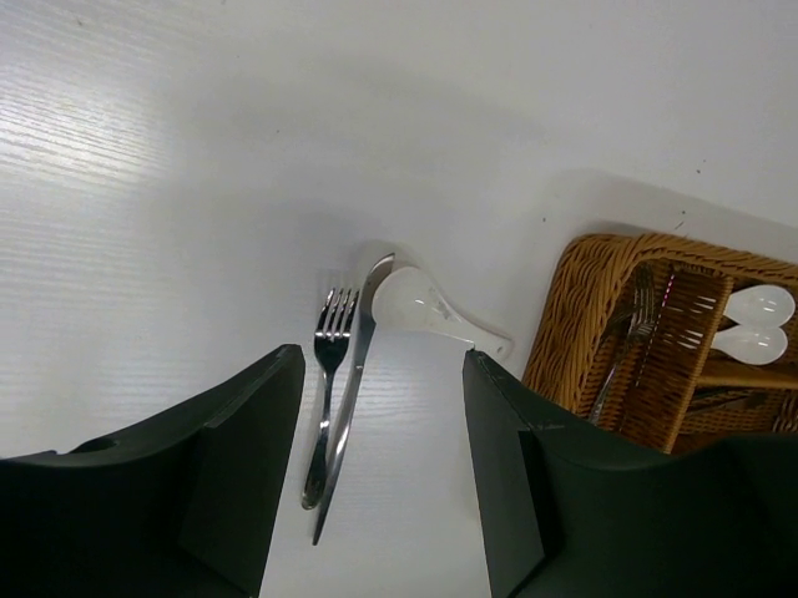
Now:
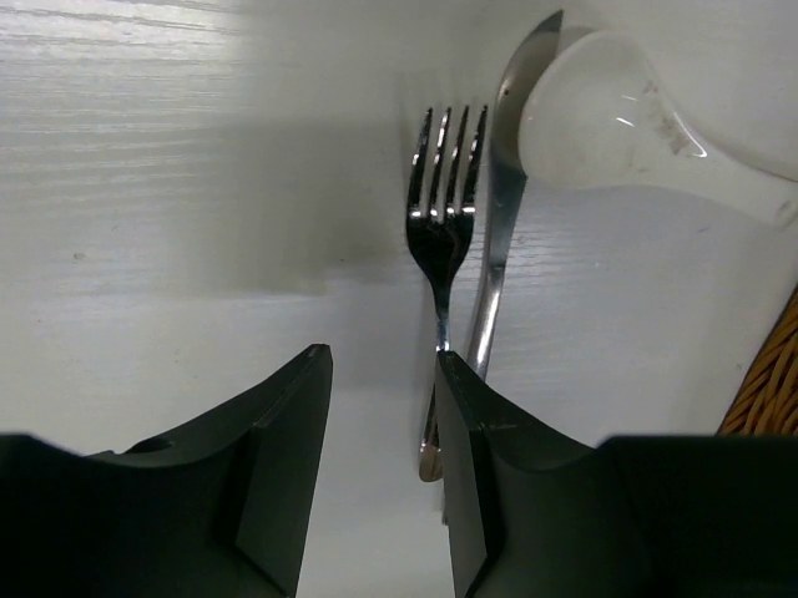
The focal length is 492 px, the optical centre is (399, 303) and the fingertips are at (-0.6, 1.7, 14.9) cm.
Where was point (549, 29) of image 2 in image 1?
[388, 259]
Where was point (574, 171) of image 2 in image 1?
[399, 321]
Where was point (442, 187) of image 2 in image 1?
[334, 322]
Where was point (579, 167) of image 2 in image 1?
[401, 320]
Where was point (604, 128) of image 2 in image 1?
[413, 304]
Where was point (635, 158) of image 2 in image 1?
[428, 319]
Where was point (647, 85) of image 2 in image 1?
[430, 288]
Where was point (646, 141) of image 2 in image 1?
[432, 312]
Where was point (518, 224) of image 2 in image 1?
[370, 345]
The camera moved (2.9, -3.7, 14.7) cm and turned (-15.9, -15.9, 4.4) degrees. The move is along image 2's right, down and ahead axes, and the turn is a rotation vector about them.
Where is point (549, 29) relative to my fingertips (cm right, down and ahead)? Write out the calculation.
Match in image 1: (388, 259)
Lens distortion: small
Corrected for the turn = (388, 259) rotated by (15.9, 15.9, -4.4) degrees = (523, 105)
Parallax in y = 105 - 29 = 76 px
Pixels from centre = 105 - 303 = -198 px
Depth = (focal length × move down - pixels from centre × move ahead) / parallax = (492 × (-3.7) - (-198) × 14.7) / 76 = (-1820.4 - (-2910.6)) / 76 = 1090.2 / 76 = 14.3 cm
Right of the camera = (x - centre x) × depth / focal length = (549 - 399) × 14.3 / 492 = 4.4 cm
Down from the camera = (y - centre y) × depth / focal length = (29 - 303) × 14.3 / 492 = -8.0 cm
From the fingertips = (right, down, depth) - fingertips = (4.4, -8.0, 14.3) - (-0.6, 1.7, 14.9) = (5.0, -9.7, -0.6) cm
Is that point where the fingertips would close? no
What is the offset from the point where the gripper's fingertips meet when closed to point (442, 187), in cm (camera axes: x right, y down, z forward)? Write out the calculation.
Match in image 1: (334, 322)
Lens distortion: small
Corrected for the turn = (334, 322) rotated by (15.9, 15.9, -4.4) degrees = (469, 182)
Parallax in x = 469 - 442 = 27 px
Pixels from centre = 469 - 399 = 70 px
Depth = (focal length × move right - pixels from centre × move ahead) / parallax = (492 × 2.9 - 70 × 14.7) / 27 = (1426.8 - 1029) / 27 = 397.8 / 27 = 14.7 cm
Right of the camera = (x - centre x) × depth / focal length = (442 - 399) × 14.7 / 492 = 1.3 cm
Down from the camera = (y - centre y) × depth / focal length = (187 - 303) × 14.7 / 492 = -3.5 cm
From the fingertips = (right, down, depth) - fingertips = (1.3, -3.5, 14.7) - (-0.6, 1.7, 14.9) = (1.9, -5.2, -0.2) cm
Is that point where the fingertips would close? no
